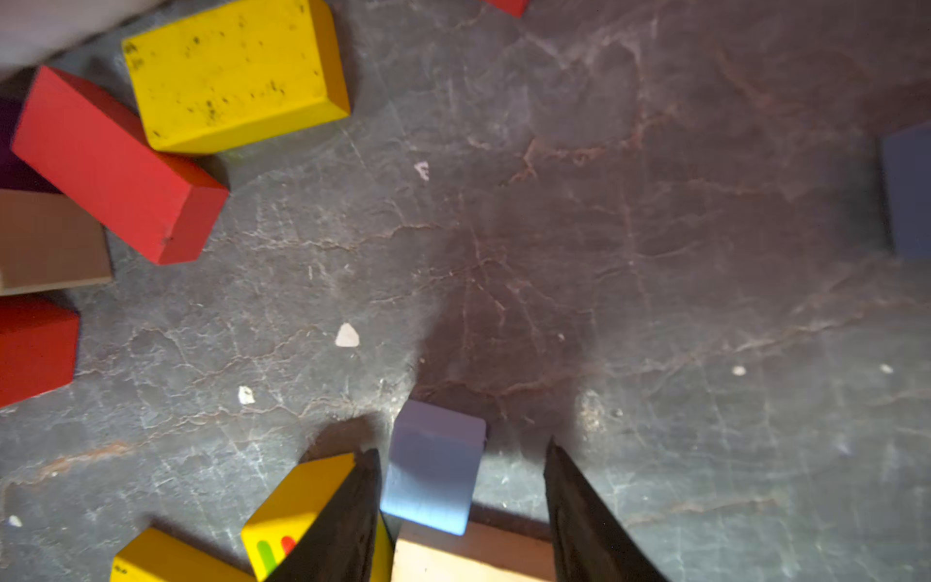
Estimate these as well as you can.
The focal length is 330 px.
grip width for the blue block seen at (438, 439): 1.1 inches
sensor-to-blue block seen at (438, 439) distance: 3.9 inches
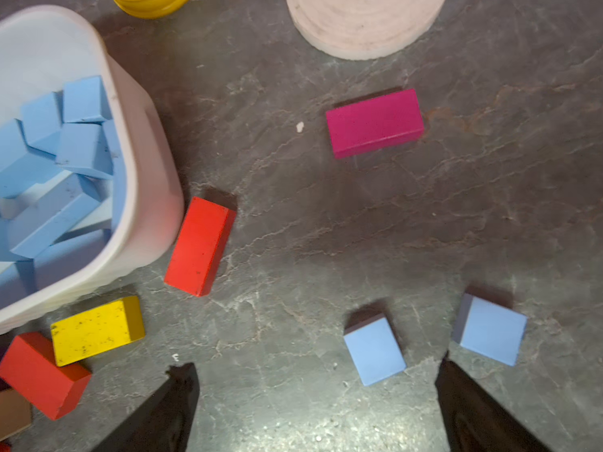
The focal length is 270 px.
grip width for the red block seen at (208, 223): 1.2 inches
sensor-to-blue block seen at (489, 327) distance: 6.2 inches
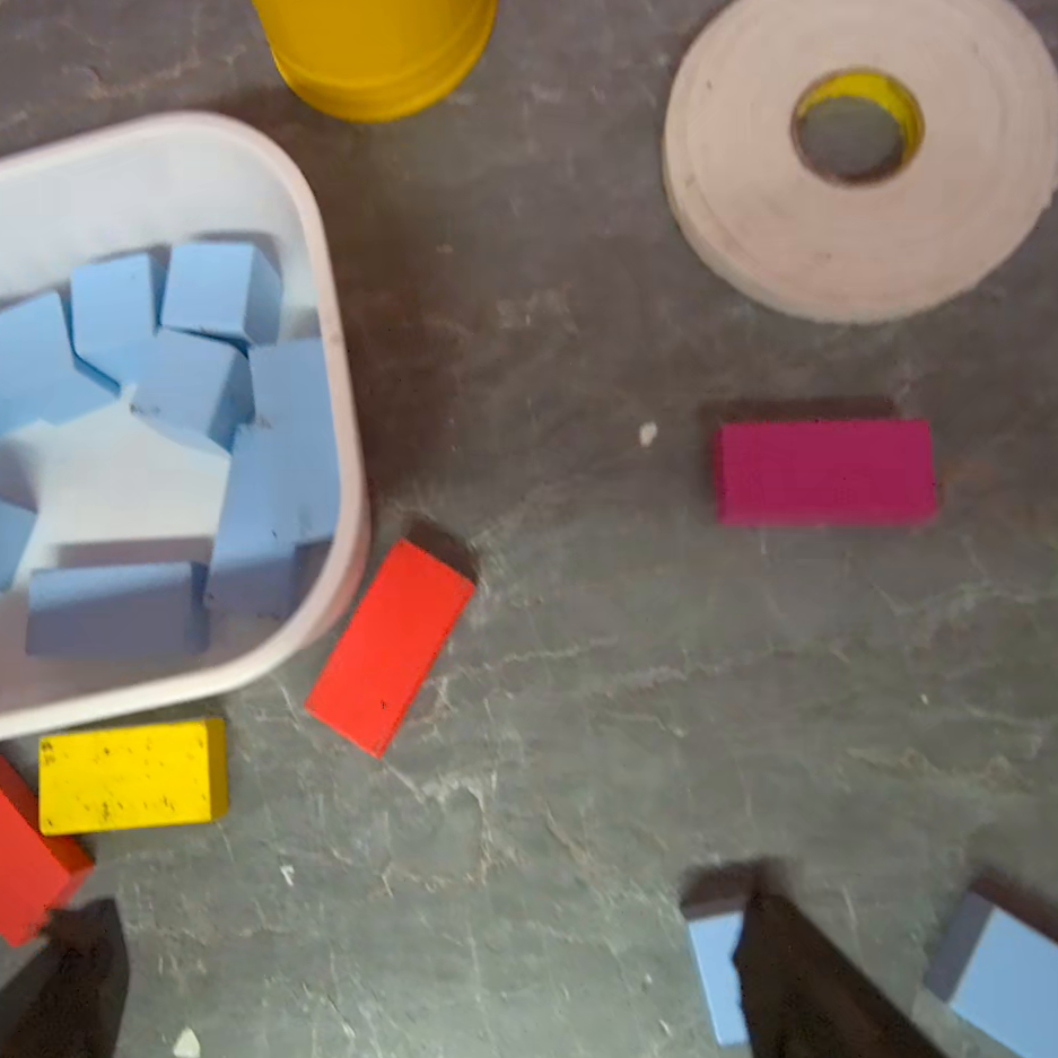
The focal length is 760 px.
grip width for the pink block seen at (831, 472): 1.2 inches
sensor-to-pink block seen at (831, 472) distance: 9.1 inches
